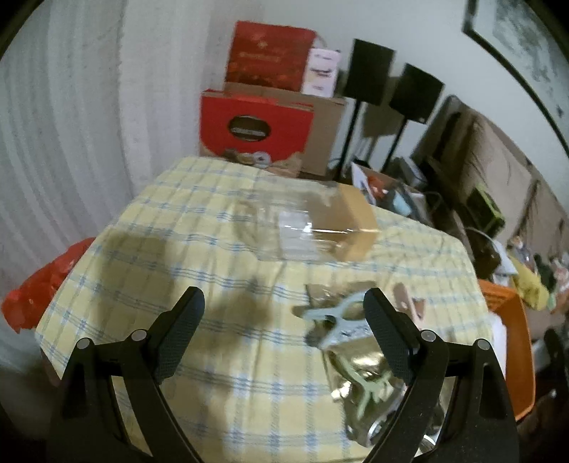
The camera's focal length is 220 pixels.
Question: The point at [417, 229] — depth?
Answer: 33.5 centimetres

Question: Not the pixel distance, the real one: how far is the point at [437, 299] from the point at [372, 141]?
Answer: 94.3 centimetres

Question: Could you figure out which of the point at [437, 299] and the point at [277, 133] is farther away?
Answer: the point at [277, 133]

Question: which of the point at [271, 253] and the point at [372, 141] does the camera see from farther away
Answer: the point at [372, 141]

